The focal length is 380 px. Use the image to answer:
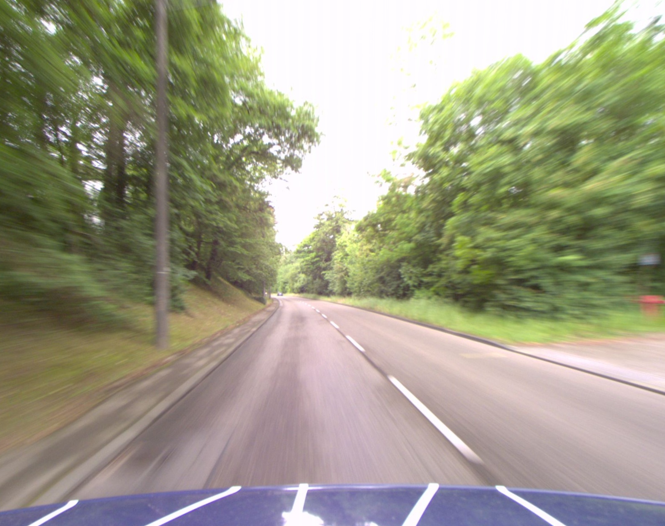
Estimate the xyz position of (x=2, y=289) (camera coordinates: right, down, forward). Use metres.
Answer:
(-6.07, 0.49, 6.59)

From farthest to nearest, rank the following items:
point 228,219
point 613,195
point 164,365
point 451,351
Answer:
point 228,219 > point 613,195 > point 451,351 > point 164,365

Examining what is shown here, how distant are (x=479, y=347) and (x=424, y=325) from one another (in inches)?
205

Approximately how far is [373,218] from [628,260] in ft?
55.8

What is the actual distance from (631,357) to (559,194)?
16.9 feet

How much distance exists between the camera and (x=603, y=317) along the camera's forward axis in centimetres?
1110

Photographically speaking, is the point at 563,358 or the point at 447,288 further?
the point at 447,288

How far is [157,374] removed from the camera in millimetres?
7119

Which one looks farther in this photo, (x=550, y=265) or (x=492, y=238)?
(x=492, y=238)

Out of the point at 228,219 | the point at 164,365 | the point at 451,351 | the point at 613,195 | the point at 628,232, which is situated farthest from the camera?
the point at 228,219

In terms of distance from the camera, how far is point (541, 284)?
11.7 m

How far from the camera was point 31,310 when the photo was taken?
700cm

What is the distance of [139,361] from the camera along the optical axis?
7.57 metres

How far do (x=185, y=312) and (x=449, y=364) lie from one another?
33.8 feet

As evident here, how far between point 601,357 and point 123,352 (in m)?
10.2

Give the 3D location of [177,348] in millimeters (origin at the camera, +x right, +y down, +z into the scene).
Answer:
(-4015, 2197, 9462)

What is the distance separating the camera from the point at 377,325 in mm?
17714

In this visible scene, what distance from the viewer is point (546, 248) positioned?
36.5 ft

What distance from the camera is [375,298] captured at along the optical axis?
28374 millimetres

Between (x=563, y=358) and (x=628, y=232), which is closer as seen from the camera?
(x=563, y=358)

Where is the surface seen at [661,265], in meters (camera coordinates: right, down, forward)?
(10.79, 0.14, 13.61)

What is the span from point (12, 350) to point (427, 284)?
20.3 m

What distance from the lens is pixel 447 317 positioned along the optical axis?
15.3 m
